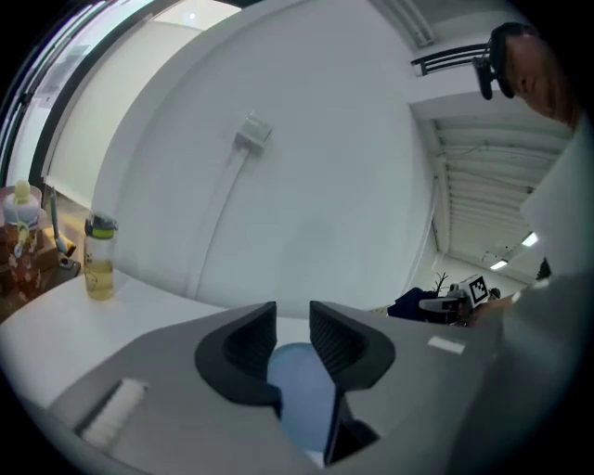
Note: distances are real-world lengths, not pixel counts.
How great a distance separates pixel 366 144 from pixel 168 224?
85.0 centimetres

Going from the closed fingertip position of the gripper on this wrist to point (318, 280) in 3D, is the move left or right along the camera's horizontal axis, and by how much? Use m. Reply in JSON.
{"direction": "right", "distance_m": 0.094}

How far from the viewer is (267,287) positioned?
48.3cm

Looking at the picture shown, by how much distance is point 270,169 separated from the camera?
40.9 centimetres

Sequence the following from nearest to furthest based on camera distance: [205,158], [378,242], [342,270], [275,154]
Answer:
[205,158]
[275,154]
[342,270]
[378,242]

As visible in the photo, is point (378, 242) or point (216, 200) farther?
point (378, 242)

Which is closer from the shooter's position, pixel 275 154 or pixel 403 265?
pixel 275 154

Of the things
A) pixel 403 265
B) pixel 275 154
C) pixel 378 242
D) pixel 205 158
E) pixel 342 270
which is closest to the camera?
pixel 205 158

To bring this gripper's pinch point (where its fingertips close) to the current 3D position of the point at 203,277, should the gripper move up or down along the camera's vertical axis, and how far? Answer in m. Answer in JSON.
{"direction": "down", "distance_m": 0.074}

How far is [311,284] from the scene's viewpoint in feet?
1.881

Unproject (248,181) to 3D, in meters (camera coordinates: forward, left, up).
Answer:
(0.386, 0.139, 0.162)

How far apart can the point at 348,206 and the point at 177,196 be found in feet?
2.026

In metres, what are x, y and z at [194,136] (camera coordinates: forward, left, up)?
(0.280, 0.271, 0.267)

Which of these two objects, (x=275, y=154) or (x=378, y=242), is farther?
(x=378, y=242)

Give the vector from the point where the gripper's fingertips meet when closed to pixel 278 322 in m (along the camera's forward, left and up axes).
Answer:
(0.304, 0.062, -0.229)

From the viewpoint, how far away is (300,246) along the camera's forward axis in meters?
0.514

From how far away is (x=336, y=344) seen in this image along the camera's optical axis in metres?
0.066

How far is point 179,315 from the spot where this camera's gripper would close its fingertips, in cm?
34.8

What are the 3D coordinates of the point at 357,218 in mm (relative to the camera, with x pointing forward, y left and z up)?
(633, -298, 85)

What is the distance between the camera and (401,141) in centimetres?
73.5

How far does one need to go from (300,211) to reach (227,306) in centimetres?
41.8

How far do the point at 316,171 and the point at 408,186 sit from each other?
90.9 centimetres

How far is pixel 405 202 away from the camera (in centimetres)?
88.0

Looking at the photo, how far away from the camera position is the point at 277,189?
1.423ft

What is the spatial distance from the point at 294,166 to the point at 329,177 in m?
0.155

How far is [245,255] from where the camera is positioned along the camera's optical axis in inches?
16.79

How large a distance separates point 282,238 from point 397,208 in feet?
2.792
